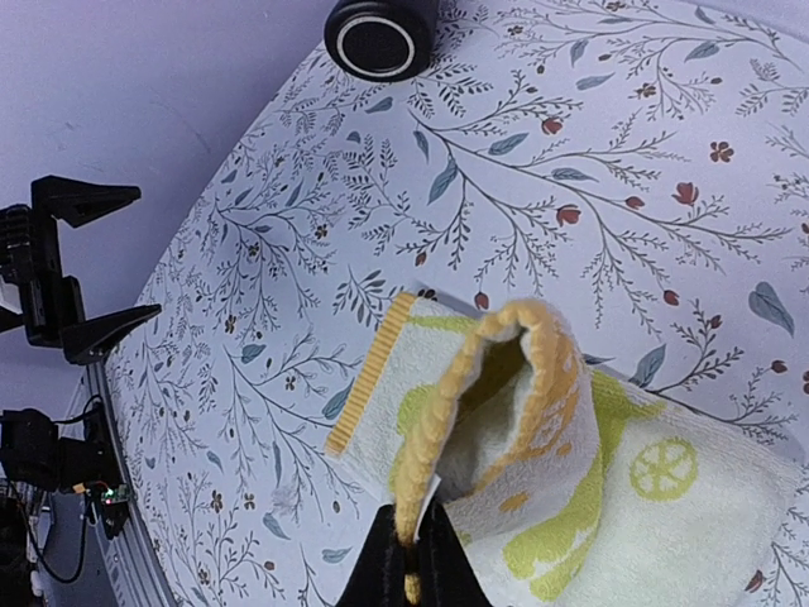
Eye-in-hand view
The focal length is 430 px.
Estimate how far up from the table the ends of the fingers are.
I'd estimate 13.4 centimeters.
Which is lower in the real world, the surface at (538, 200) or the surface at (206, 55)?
The surface at (538, 200) is lower.
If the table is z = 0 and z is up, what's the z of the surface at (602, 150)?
Its height is 0.0 centimeters.
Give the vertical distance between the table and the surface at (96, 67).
Its height is 21.2 centimeters.
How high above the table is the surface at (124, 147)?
Its height is 11.4 centimeters.
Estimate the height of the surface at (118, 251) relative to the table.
Its height is 4.1 centimeters.
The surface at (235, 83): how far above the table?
It's 3.3 centimeters up.
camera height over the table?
The camera is at 22.6 centimeters.
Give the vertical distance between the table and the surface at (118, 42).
Its height is 20.8 centimeters.
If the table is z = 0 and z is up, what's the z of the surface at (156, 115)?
It's 10.1 centimeters up.
